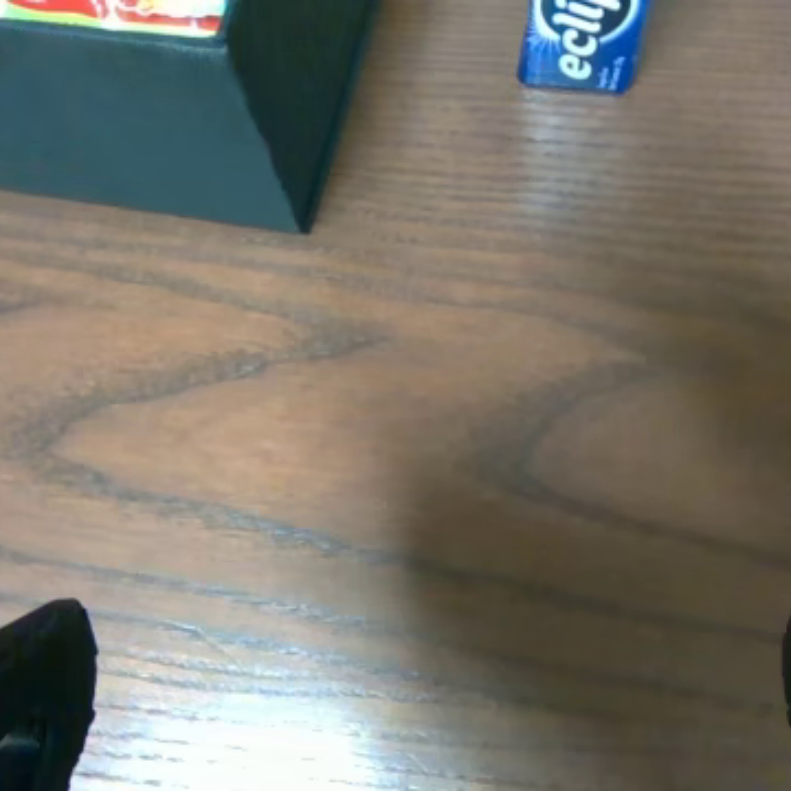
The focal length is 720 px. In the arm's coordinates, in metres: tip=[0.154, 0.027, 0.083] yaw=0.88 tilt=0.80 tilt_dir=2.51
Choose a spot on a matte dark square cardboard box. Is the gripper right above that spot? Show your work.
Matte dark square cardboard box: pixel (150, 121)
Where the gripper would land: (451, 660)
Offset right in the image ~ -0.079 m
Offset up in the image ~ 0.133 m
Image right, in the arm's axes = (cos(yaw), sin(yaw)) = (cos(0.88), sin(0.88)) = (0.637, 0.771)
Image up, in the arm's axes = (-sin(yaw), cos(yaw)) = (-0.771, 0.637)
Move = offset right * image right + offset up * image up = -0.079 * (0.637, 0.771) + 0.133 * (-0.771, 0.637) = (-0.153, 0.024) m
Target = tip + move = (0.154, 0.027) + (-0.153, 0.024) = (0.001, 0.051) m
Length of the move = sqrt((-0.153)**2 + 0.024**2) = 0.155 m
Lined up (within 0.02 m)? 0.155 >= 0.02, so no
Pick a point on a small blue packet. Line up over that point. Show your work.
Small blue packet: pixel (583, 67)
Where the gripper would land: (451, 660)
Offset right in the image ~ 0.044 m
Offset up in the image ~ 0.183 m
Image right, in the arm's axes = (cos(yaw), sin(yaw)) = (cos(0.88), sin(0.88)) = (0.637, 0.771)
Image up, in the arm's axes = (-sin(yaw), cos(yaw)) = (-0.771, 0.637)
Move = offset right * image right + offset up * image up = 0.044 * (0.637, 0.771) + 0.183 * (-0.771, 0.637) = (-0.113, 0.150) m
Target = tip + move = (0.154, 0.027) + (-0.113, 0.150) = (0.041, 0.177) m
Length of the move = sqrt((-0.113)**2 + 0.150**2) = 0.188 m
Lined up before the move (within 0.02 m)? 0.188 >= 0.02, so no
